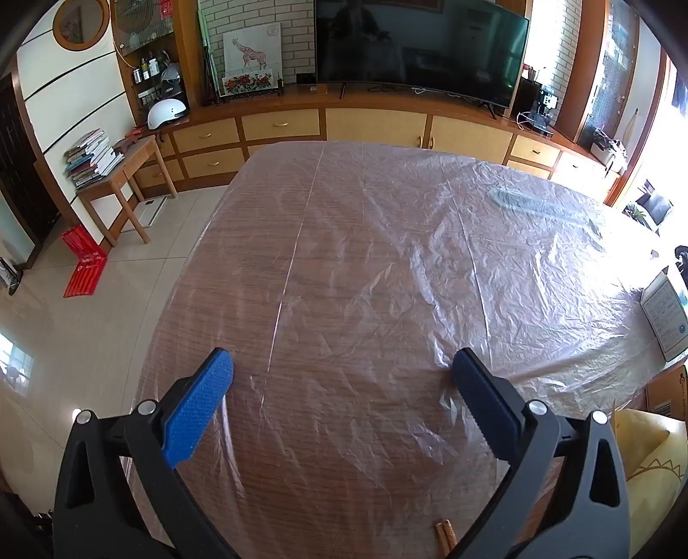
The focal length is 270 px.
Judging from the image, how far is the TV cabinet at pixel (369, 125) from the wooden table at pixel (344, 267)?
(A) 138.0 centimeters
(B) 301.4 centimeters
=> (A)
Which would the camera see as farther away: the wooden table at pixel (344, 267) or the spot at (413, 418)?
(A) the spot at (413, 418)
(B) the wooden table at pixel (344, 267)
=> (B)
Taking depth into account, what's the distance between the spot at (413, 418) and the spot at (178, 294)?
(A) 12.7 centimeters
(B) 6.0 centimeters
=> (A)
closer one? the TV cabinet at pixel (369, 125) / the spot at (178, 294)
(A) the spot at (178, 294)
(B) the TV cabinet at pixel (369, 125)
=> (A)
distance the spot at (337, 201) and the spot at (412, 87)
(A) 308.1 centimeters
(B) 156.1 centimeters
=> (B)
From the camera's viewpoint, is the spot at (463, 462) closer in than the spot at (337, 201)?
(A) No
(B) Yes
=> (B)
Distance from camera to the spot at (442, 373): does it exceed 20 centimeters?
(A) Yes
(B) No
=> (B)
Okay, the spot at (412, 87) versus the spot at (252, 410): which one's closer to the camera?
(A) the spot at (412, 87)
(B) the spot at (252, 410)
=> (B)
